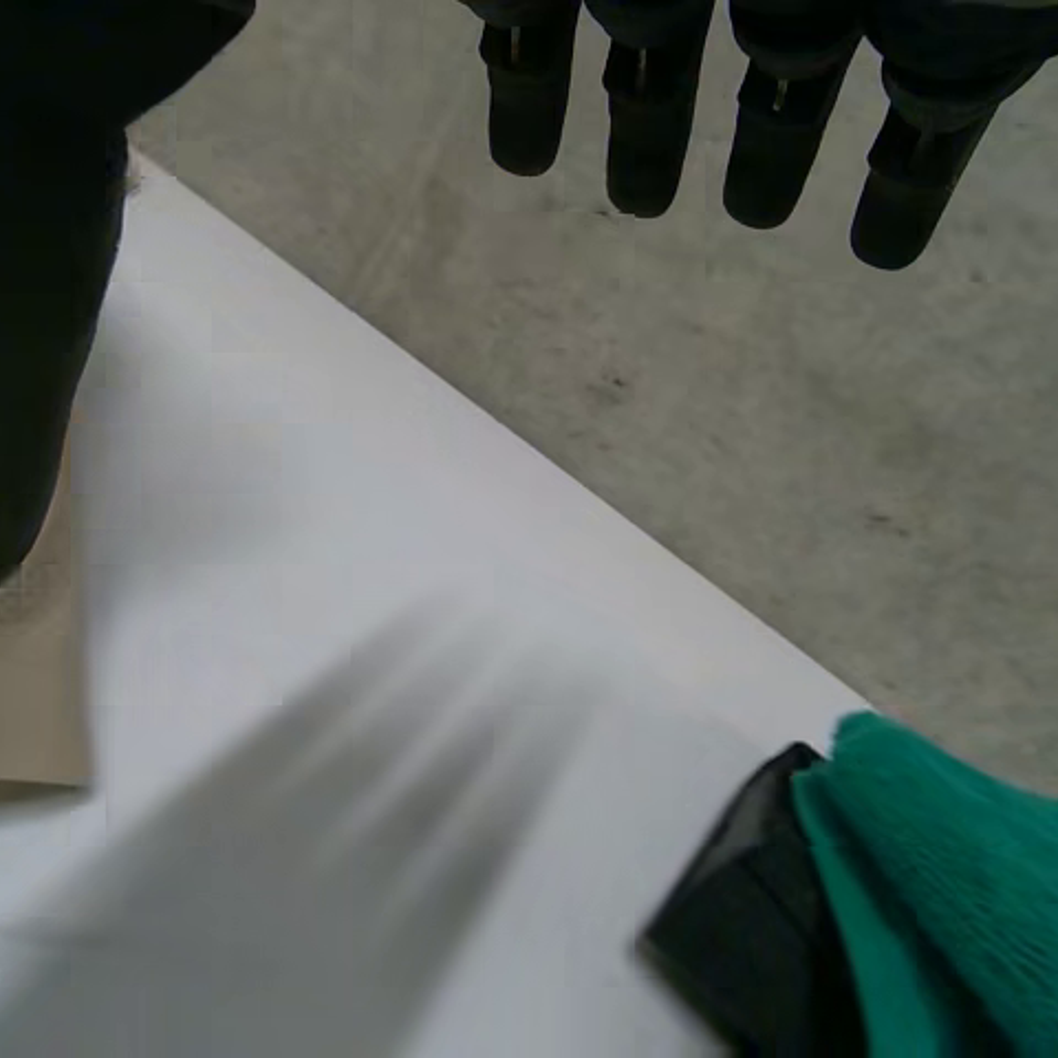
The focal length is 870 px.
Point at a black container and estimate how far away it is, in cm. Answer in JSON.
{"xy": [737, 937], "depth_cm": 26.8}
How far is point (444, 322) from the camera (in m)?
0.664
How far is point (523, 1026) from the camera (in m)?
0.252
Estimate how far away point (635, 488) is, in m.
0.642
